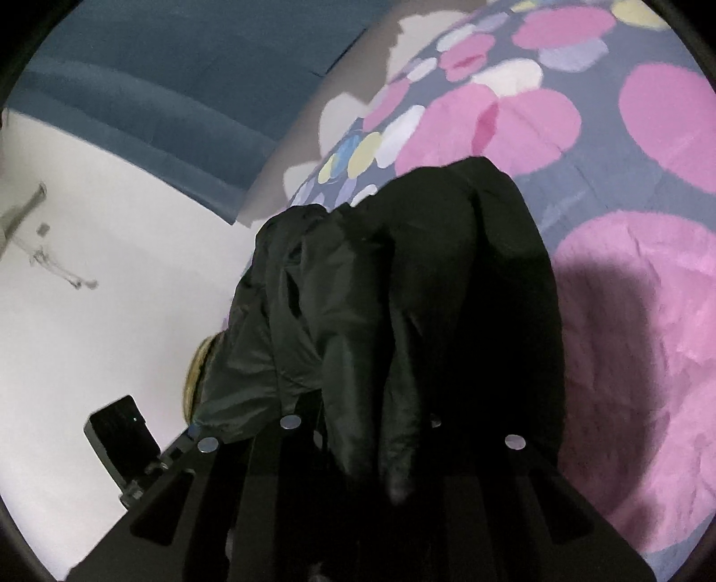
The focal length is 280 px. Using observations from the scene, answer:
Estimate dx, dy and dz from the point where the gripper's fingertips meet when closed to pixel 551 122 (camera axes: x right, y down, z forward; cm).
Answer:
(14.4, -17.3, 0.9)

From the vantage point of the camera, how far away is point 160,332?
3.541 feet

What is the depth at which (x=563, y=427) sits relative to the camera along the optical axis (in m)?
0.085

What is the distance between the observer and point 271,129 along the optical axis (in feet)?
2.035

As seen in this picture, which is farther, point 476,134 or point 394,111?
point 394,111

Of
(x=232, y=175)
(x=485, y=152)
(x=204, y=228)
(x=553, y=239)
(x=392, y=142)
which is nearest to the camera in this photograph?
(x=553, y=239)

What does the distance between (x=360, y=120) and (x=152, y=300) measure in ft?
4.161

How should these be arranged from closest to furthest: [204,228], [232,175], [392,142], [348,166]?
[392,142], [348,166], [232,175], [204,228]

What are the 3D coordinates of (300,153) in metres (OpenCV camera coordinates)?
(-0.199, -0.480, 0.790)

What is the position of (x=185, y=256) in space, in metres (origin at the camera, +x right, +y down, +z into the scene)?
(-0.918, -0.229, 1.200)

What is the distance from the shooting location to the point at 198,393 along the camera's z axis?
797mm

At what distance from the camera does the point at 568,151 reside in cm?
12.4

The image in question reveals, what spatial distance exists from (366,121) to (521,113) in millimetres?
412

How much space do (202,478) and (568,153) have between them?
0.795ft

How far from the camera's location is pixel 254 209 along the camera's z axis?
984 millimetres

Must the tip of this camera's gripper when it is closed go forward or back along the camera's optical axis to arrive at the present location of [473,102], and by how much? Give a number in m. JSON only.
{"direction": "forward", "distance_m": 0.096}

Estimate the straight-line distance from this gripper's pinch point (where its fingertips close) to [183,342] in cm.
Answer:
137.3

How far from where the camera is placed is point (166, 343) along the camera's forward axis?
108.4cm

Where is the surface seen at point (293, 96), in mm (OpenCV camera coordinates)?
(-183, -544, 566)

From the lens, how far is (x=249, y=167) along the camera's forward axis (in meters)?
0.717

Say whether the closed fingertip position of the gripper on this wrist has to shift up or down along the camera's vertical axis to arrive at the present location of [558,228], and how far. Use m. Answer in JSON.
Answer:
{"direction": "up", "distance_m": 0.077}

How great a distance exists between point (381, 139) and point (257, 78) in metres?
0.461

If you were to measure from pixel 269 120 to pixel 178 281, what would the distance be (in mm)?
1037

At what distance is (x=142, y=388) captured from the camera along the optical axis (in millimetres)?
912

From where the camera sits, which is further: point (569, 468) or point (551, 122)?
point (551, 122)

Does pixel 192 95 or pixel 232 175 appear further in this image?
pixel 232 175

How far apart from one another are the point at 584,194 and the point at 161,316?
1.518 meters
